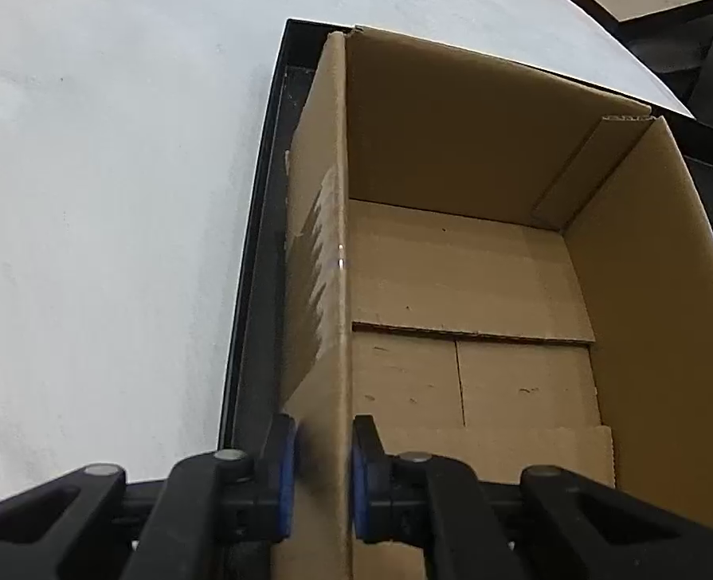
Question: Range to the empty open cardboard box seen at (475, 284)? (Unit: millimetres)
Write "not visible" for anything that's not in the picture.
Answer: Around 268 mm.

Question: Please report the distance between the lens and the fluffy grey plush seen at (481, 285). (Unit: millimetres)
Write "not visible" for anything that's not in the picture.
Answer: not visible

